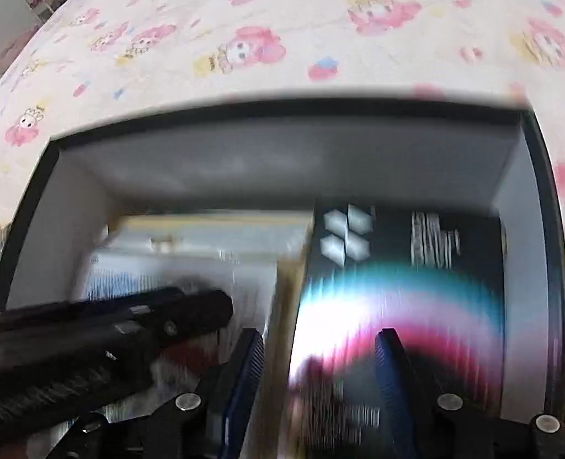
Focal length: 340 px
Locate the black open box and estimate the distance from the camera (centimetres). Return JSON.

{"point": [552, 225], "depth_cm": 9.1}

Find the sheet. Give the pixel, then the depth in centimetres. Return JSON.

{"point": [378, 10], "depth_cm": 30.5}

